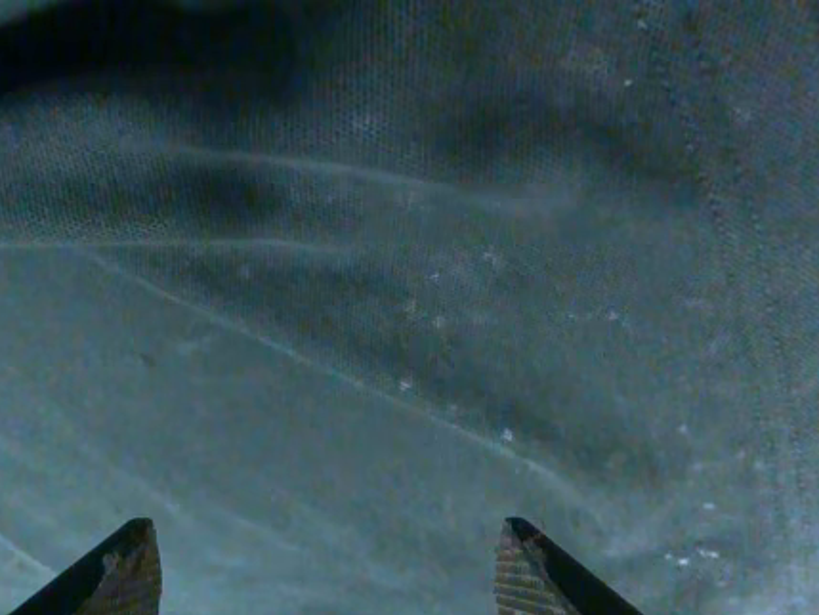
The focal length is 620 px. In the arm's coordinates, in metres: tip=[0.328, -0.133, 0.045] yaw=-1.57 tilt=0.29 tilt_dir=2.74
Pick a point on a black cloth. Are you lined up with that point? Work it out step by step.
Black cloth: pixel (329, 279)
Where the gripper would land: (358, 333)
Gap right in the image ≈ -0.007 m
Gap up in the image ≈ 0.014 m
Image right, in the arm's axes = (cos(yaw), sin(yaw)) = (cos(-1.57), sin(-1.57)) = (0.001, -1.000)
Image up, in the arm's axes = (-sin(yaw), cos(yaw)) = (1.000, 0.001)
Move = gap right × image right + gap up × image up = -0.007 × (0.001, -1.000) + 0.014 × (1.000, 0.001) = (0.014, 0.007) m
Target = tip + move = (0.328, -0.133) + (0.014, 0.007) = (0.342, -0.126) m
Length of the move = √(0.014² + 0.007²) = 0.016 m
Lined up (within 0.02 m)? 0.016 < 0.02, so yes
